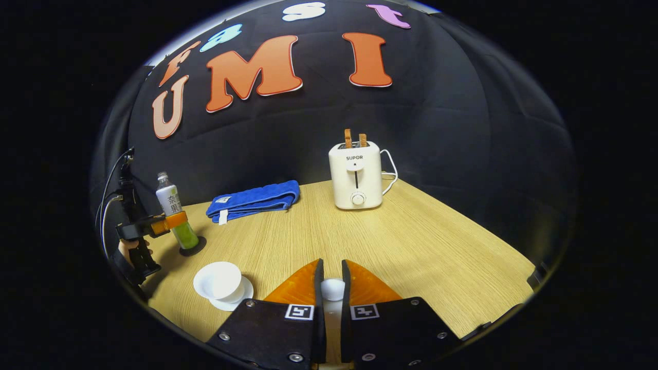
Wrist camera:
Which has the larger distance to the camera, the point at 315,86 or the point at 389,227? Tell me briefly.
The point at 315,86 sits farther back.
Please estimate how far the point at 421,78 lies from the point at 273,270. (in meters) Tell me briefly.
approx 0.819 meters
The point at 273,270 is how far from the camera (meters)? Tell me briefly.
Its depth is about 0.229 meters.
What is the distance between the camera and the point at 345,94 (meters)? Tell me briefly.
Maybe 0.477 meters.
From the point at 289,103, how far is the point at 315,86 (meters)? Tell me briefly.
About 0.111 meters.
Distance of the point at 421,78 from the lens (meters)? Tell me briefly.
The depth is 0.430 meters.
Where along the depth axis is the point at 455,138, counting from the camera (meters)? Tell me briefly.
0.451 meters from the camera.
